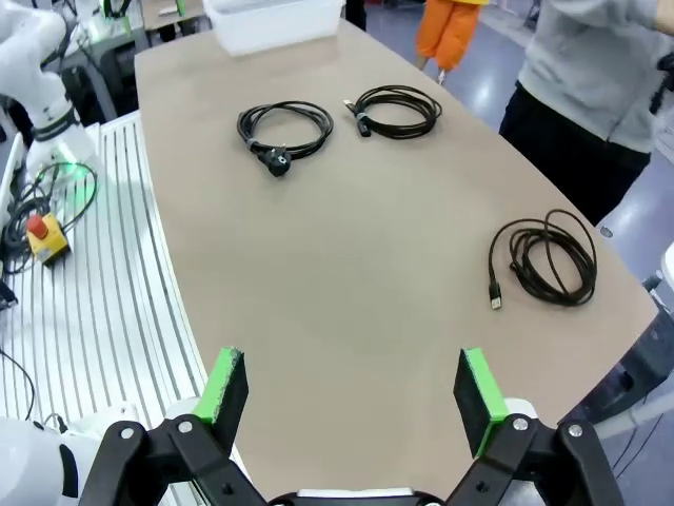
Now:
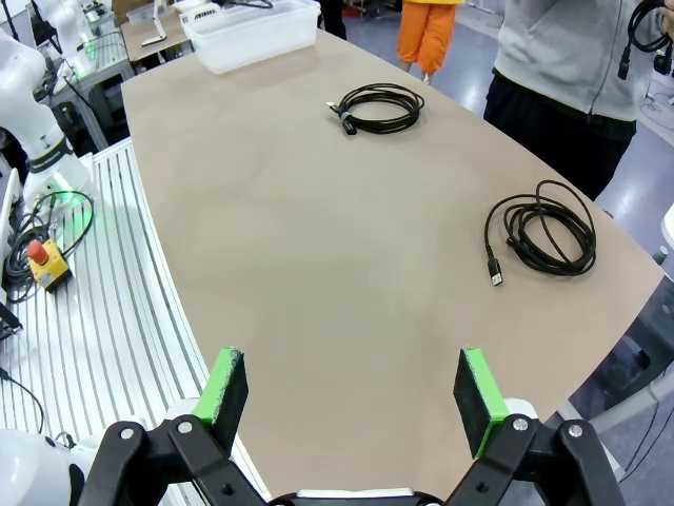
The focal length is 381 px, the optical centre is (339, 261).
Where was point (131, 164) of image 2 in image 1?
[137, 140]
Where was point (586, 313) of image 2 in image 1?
[578, 346]
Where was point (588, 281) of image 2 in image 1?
[584, 313]
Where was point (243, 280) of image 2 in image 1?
[246, 280]
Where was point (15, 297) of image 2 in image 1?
[11, 269]
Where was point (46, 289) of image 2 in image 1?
[44, 263]
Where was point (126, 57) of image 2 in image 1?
[142, 25]
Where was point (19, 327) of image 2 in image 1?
[14, 301]
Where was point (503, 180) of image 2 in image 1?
[513, 201]
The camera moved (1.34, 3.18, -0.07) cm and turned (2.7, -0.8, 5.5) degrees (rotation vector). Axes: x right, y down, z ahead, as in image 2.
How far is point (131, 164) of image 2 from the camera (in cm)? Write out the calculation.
In image 1: (137, 140)
Lens distortion: too large to triangulate
Depth: about 88.6 cm
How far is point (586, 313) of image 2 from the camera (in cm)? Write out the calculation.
In image 1: (578, 346)
Lens distortion: too large to triangulate
Depth: about 39.9 cm
